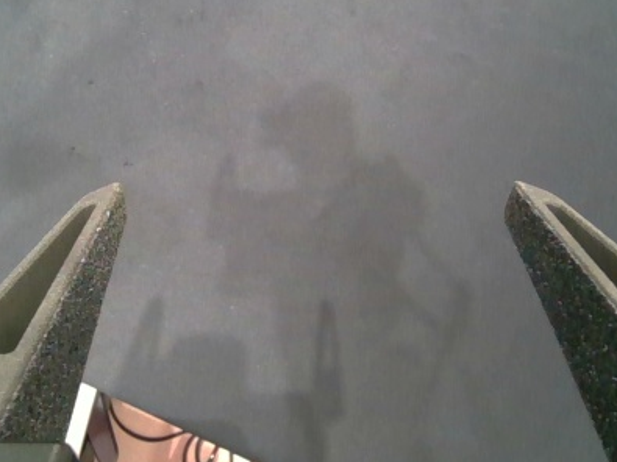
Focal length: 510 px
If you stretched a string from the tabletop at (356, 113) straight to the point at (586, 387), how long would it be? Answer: 26.1 centimeters
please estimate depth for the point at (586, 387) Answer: 9.9 centimeters
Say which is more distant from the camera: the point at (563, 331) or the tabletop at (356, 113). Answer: The tabletop at (356, 113)
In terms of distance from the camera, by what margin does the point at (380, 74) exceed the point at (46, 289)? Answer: 25.2 centimeters
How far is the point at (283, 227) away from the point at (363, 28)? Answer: 14.9 centimeters
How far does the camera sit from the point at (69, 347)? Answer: 8.9 centimeters
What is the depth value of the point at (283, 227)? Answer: 31.5 centimeters
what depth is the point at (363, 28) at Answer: 34.6 centimeters
